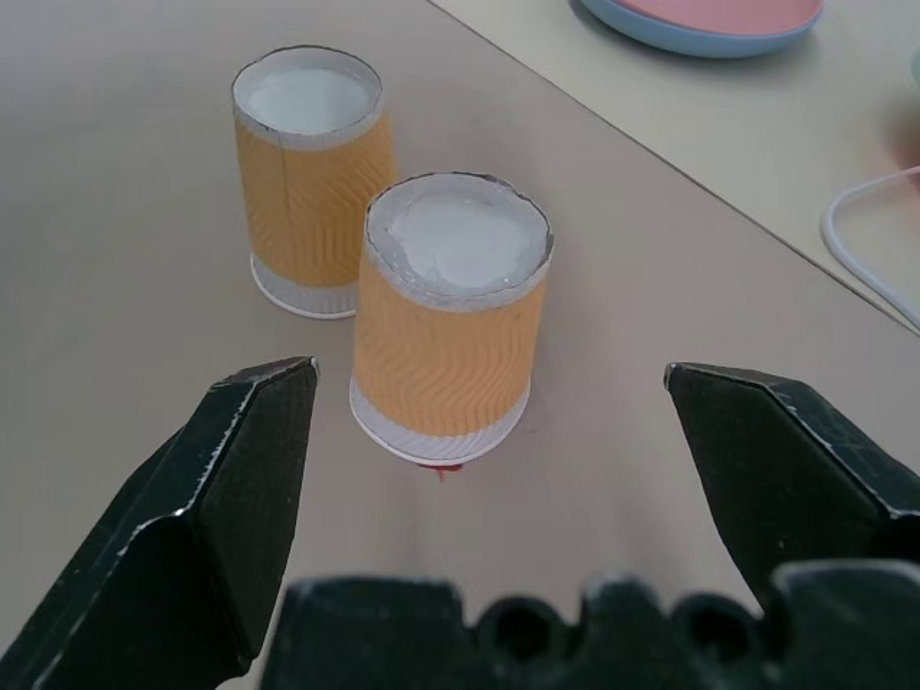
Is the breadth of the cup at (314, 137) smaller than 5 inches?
Yes
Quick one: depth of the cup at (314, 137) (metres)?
The depth is 0.193 metres.
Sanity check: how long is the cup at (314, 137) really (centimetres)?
It measures roughly 10.8 centimetres.
